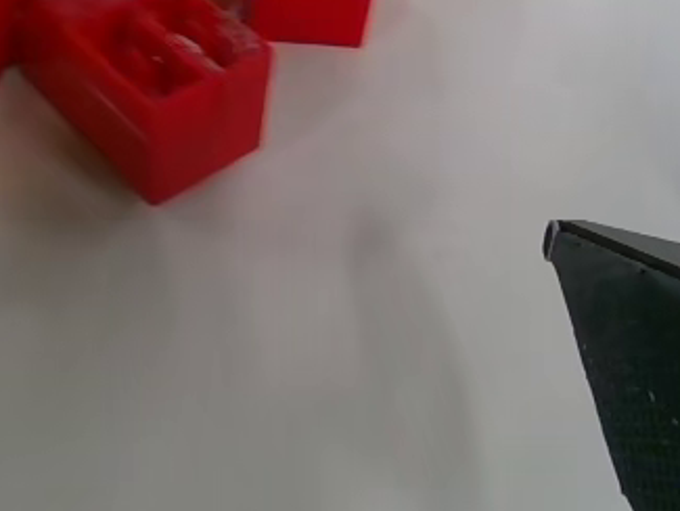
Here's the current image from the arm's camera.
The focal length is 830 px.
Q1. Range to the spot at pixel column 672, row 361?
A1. Approx. 8.3 centimetres.

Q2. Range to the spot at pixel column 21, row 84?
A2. Approx. 19.0 centimetres.

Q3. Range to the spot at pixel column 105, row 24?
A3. Approx. 16.3 centimetres.

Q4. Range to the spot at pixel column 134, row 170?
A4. Approx. 16.8 centimetres.

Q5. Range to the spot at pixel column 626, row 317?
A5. Approx. 9.1 centimetres.

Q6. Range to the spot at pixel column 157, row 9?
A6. Approx. 17.1 centimetres.

